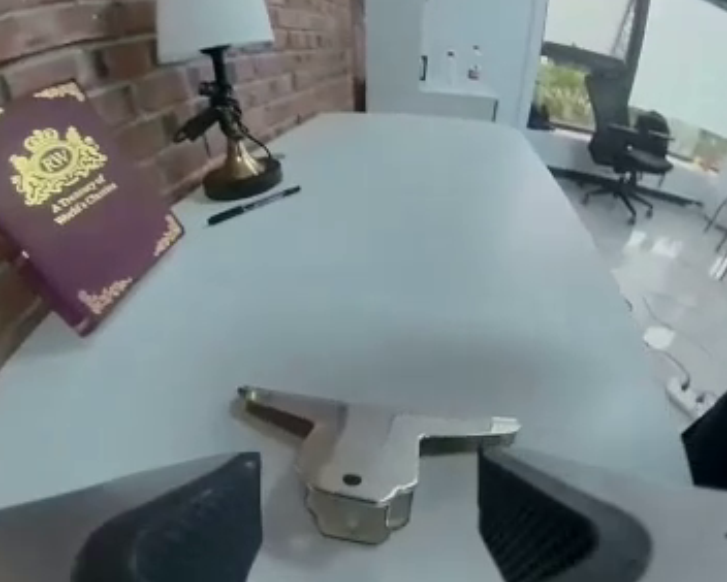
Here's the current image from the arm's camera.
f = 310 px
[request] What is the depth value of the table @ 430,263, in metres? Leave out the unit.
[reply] 0.302
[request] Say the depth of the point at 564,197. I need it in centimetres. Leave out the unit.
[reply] 43.4
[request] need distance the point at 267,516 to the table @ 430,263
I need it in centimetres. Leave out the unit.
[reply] 25.0
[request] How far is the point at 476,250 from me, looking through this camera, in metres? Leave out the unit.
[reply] 0.319
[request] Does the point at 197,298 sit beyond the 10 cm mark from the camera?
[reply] Yes
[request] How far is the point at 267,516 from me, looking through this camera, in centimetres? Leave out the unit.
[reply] 13.6
